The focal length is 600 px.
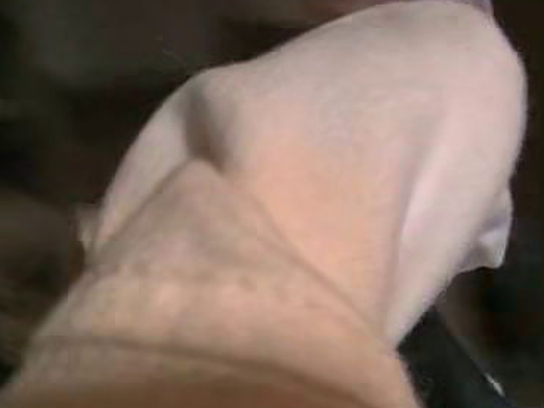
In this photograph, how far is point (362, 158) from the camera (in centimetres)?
6.5

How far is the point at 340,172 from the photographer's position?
0.063 meters

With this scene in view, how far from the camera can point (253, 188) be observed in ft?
0.201

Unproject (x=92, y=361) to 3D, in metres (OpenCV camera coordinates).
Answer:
(-0.022, 0.019, 0.072)

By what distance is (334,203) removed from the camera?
0.061 meters

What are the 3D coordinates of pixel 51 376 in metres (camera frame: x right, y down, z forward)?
(-0.027, 0.021, 0.073)

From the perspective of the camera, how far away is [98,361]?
0.235 ft

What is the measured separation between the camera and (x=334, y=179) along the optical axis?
0.062 metres

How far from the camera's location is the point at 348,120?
0.067 m

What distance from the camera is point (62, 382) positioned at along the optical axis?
0.071 meters

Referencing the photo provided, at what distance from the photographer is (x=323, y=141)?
6.5 cm
